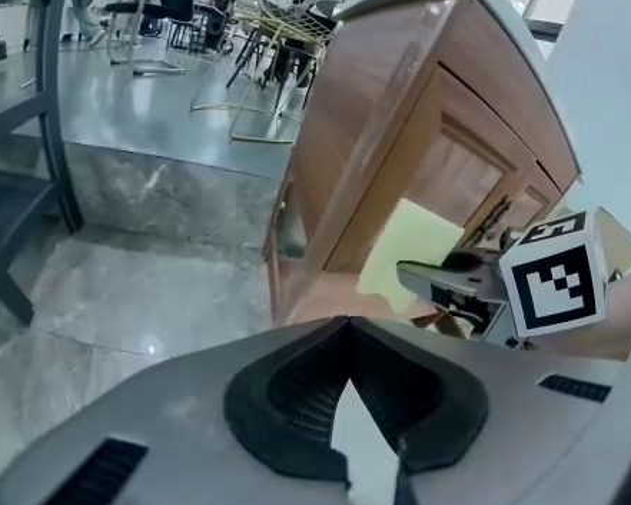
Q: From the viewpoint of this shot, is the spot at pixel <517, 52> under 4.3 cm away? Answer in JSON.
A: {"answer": false}
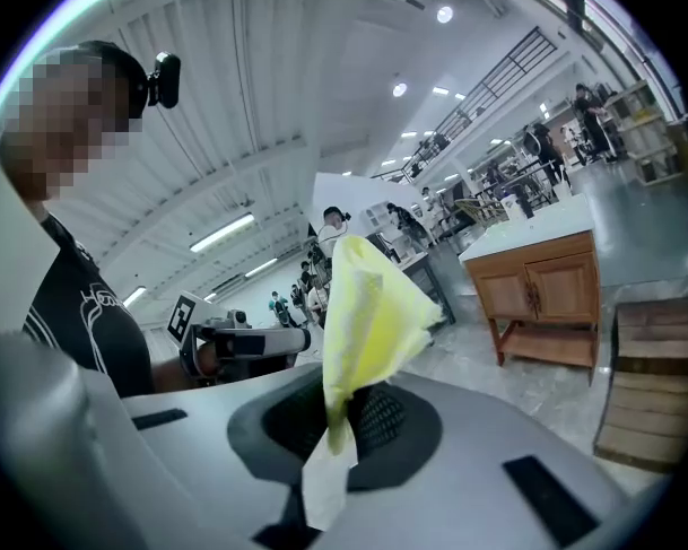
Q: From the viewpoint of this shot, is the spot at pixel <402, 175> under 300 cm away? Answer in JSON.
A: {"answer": false}
